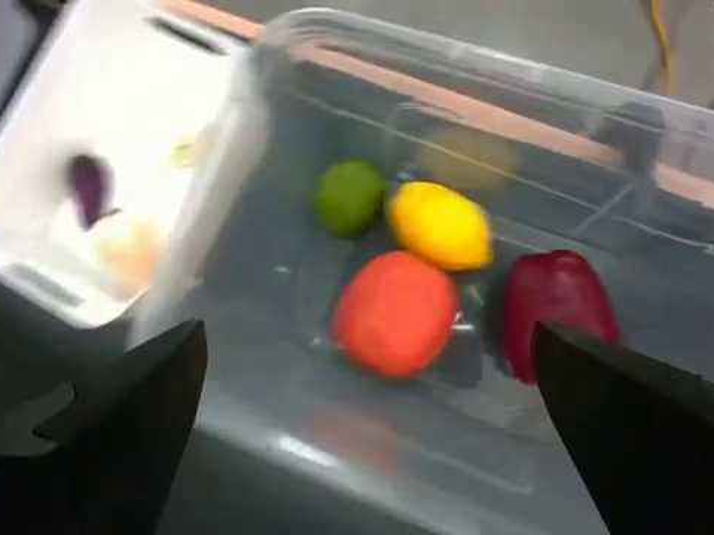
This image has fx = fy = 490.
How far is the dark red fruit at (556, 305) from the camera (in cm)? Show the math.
Actual size ≈ 6.3 cm
Endpoints: (502, 332), (601, 284)
Size in pixels = √((601 − 502)² + (332 − 284)²) = 110 px
Distance = focal length × actual size ÷ size in pixels = 490 × 6.3 ÷ 110 = 28.1 cm
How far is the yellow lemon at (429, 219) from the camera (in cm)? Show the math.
Actual size ≈ 7.5 cm
Endpoints: (390, 197), (493, 255)
Size in pixels = √((493 − 390)² + (255 − 197)²) = 118 px
Distance = focal length × actual size ÷ size in pixels = 490 × 7.5 ÷ 118 = 31.1 cm
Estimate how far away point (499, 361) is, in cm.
33.0
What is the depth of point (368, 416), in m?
0.342
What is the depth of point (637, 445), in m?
0.076
